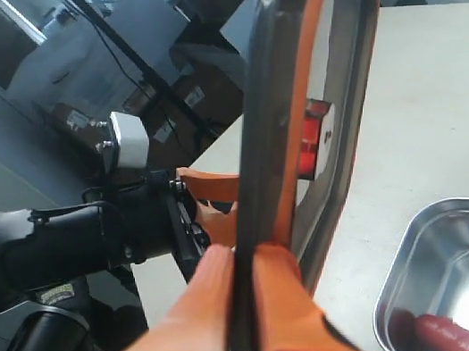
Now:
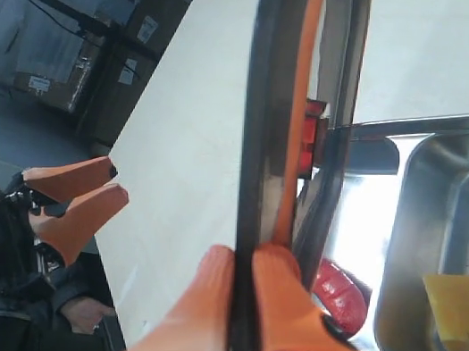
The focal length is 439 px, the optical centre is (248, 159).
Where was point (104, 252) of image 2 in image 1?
[144, 286]
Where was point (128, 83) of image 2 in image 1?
[161, 141]
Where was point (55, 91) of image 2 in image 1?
[91, 130]
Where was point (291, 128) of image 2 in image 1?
moved
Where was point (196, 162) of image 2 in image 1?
hidden
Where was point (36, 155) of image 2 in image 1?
[53, 184]
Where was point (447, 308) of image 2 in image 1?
out of view
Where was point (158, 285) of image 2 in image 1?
hidden
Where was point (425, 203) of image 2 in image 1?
out of view
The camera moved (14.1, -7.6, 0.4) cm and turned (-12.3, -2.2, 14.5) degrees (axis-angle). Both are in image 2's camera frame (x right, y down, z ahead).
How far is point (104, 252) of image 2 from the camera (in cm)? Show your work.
Match in image 1: (144, 286)
Lens distortion: small
Without the rotation = (144, 286) rotated by (12.3, 2.2, -14.5) degrees = (187, 207)
Shift in x = 187 - 104 = 83 px
Pixels from centre = 187 - 248 = -61 px
Depth = (focal length * move right - pixels from centre * move ahead) / shift = (439 * 14.1 - (-61) * 0.4) / 83 = (6189.9 - (-24.4)) / 83 = 6214.3 / 83 = 74.9 cm
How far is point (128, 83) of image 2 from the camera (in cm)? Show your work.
Match in image 1: (161, 141)
Lens distortion: small
Without the rotation = (161, 141) rotated by (12.3, 2.2, -14.5) degrees = (162, 67)
Shift in x = 162 - 128 = 34 px
Pixels from centre = 162 - 248 = -86 px
Depth = (focal length * move right - pixels from centre * move ahead) / shift = (439 * 14.1 - (-86) * 0.4) / 34 = (6189.9 - (-34.4)) / 34 = 6224.3 / 34 = 183.1 cm
